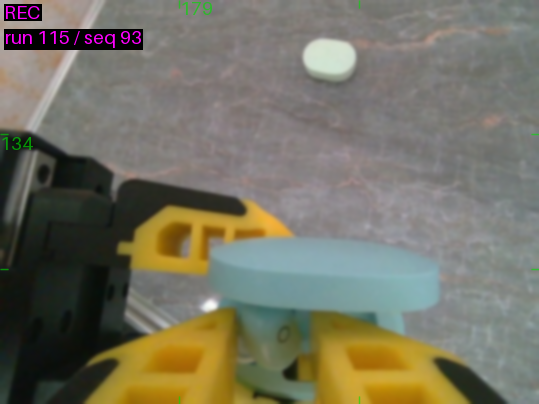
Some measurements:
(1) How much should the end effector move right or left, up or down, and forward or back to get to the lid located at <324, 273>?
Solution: right 1.1 centimetres, up 2.8 centimetres and back 1.3 centimetres
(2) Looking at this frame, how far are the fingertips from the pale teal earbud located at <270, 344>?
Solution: 0.8 centimetres
